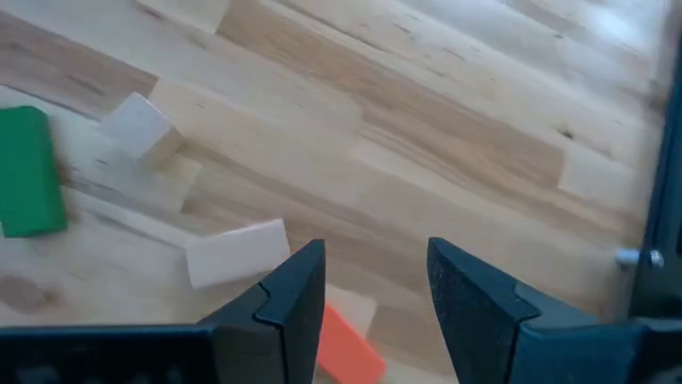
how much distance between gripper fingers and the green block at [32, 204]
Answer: approx. 8.2 in
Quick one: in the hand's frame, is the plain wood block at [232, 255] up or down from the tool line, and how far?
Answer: 2.2 in down
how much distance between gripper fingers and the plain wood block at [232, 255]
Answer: approx. 5.3 in
